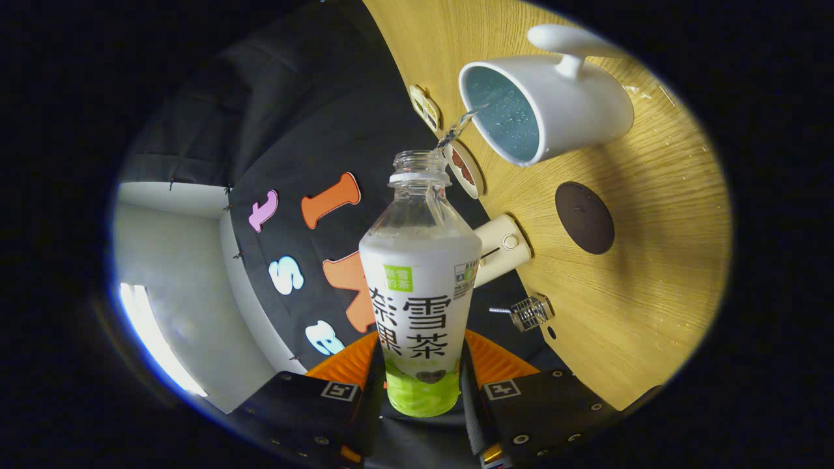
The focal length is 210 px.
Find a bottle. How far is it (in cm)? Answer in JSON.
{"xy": [421, 243], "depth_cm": 7.7}
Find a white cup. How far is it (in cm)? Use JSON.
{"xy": [563, 111], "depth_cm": 5.5}
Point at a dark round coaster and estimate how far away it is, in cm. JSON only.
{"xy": [580, 207], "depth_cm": 16.5}
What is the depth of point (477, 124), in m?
0.116
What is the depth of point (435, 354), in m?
0.094
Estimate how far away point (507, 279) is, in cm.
66.5
